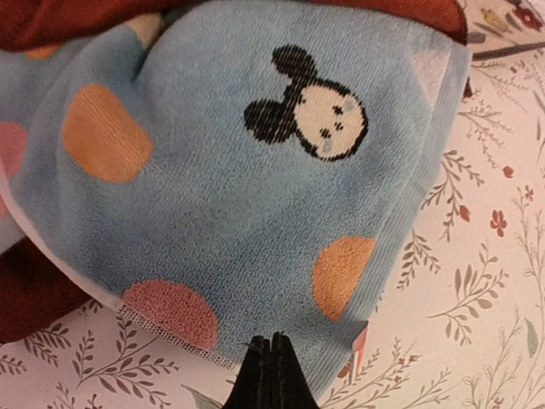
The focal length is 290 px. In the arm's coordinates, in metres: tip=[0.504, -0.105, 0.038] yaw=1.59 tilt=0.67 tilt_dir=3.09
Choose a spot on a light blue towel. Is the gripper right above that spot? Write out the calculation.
Light blue towel: at (226, 176)
Going straight down, the gripper lands at: (268, 330)
Gap right in the image ≈ -0.017 m
Gap up in the image ≈ 0.065 m
Image right, in the arm's axes = (cos(yaw), sin(yaw)) = (cos(1.59), sin(1.59)) = (-0.019, 1.000)
Image up, in the arm's axes = (-sin(yaw), cos(yaw)) = (-1.000, -0.019)
Move = gap right × image right + gap up × image up = -0.017 × (-0.019, 1.000) + 0.065 × (-1.000, -0.019) = (-0.065, -0.018) m
Goal = tip + move = (0.504, -0.105) + (-0.065, -0.018) = (0.439, -0.123) m
Distance to move = √((-0.065)² + (-0.018)²) = 0.067 m
Lined up (within 0.02 m)? 0.067 ≥ 0.02, so no
